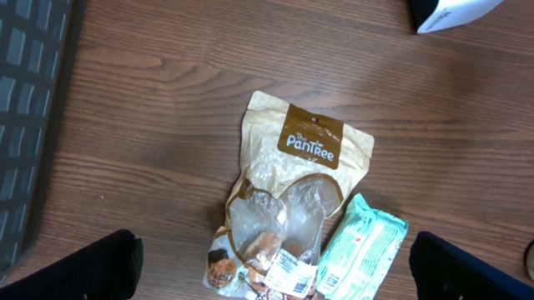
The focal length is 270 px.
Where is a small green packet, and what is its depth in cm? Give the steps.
Location: (364, 245)
Edge pixels: (331, 240), (388, 270)
Size in pixels = sqrt((388 - 331)^2 + (270 - 240)^2) = 64 px
True size: about 7.4 cm
Depth = focal length * true size / size in pixels = 270 * 7.4 / 64 = 31.2 cm
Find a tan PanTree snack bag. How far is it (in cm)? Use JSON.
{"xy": [306, 152], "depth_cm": 28.6}
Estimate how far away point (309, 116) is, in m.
0.31
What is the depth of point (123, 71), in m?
0.30
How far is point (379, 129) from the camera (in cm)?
32.8
